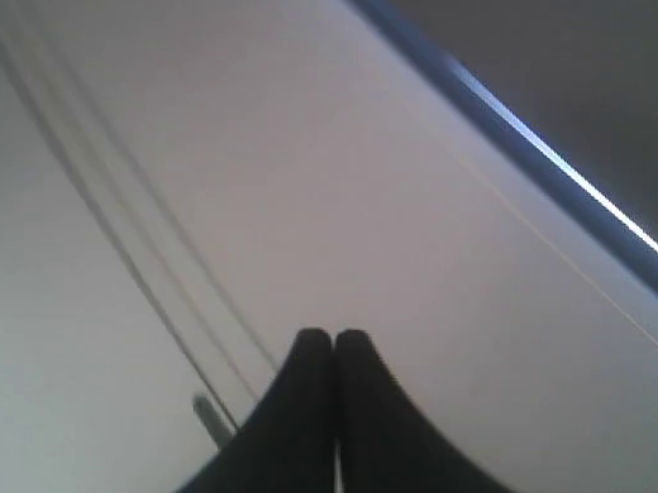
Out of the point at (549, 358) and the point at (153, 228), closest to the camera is the point at (549, 358).
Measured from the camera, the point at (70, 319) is 40.8cm away.
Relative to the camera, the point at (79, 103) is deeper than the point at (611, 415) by 11.2cm.
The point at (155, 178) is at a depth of 40.4cm.
